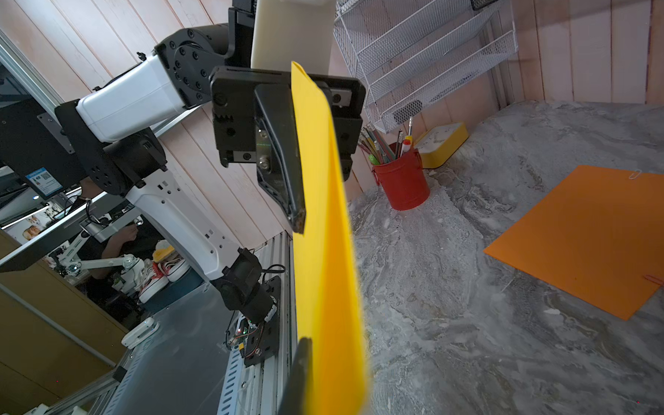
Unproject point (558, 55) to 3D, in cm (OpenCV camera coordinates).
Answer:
(47.8, -30.0, 56.4)

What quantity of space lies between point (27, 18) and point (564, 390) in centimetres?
109.7

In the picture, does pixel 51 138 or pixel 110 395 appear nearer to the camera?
pixel 110 395

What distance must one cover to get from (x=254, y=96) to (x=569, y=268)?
15.51 inches

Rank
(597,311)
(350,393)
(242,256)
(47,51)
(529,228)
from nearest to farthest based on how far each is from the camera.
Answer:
(350,393) → (597,311) → (529,228) → (242,256) → (47,51)

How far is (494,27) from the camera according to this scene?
568 mm

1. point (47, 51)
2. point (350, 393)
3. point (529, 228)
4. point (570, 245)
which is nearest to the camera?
point (350, 393)

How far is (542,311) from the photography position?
11.70 inches

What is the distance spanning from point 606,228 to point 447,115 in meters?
0.487

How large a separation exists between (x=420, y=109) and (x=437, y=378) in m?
0.517

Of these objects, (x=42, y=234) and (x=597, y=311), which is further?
(x=42, y=234)

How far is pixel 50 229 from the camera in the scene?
64.9cm

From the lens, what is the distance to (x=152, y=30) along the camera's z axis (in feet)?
1.831

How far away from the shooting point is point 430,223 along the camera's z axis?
0.498m

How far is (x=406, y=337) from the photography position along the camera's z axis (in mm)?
347

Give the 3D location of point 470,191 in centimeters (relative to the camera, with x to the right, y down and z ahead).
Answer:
(27.0, -2.9, 50.9)

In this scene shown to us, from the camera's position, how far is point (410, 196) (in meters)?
0.554

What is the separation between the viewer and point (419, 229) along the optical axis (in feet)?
1.634

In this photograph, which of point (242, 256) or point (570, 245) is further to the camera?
point (242, 256)

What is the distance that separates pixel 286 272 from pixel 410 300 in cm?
32.6

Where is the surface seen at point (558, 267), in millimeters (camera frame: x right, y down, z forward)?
(276, 69, 325)

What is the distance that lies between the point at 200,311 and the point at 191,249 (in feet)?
1.211

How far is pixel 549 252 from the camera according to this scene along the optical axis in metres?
0.343
